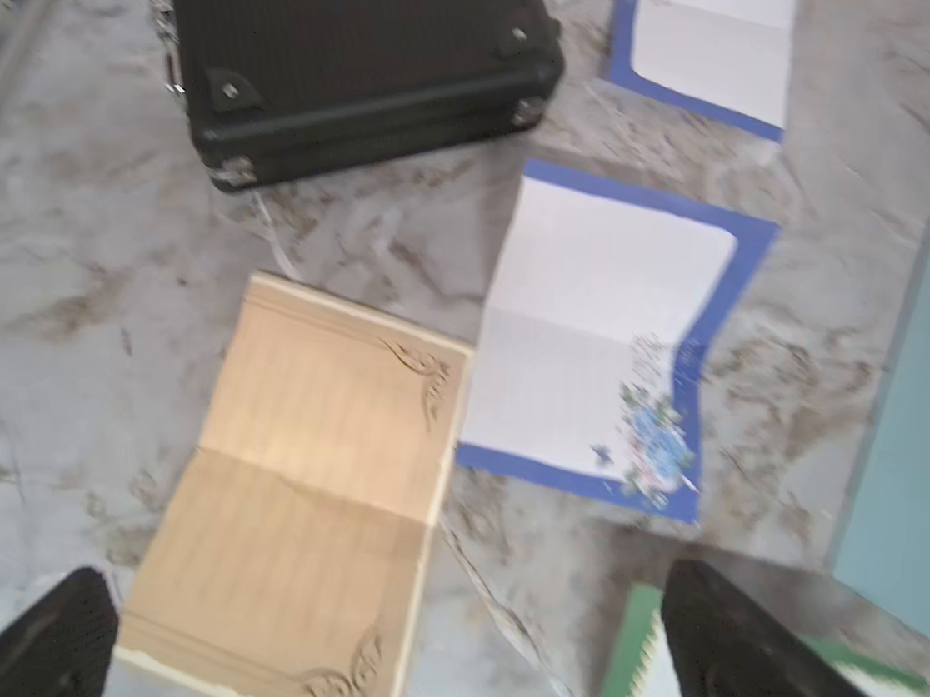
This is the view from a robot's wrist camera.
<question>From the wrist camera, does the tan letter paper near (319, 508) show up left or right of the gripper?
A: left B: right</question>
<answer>A</answer>
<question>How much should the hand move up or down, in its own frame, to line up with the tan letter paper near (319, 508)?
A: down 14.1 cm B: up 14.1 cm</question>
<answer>A</answer>
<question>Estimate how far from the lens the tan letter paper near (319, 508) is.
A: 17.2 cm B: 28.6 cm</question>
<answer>B</answer>
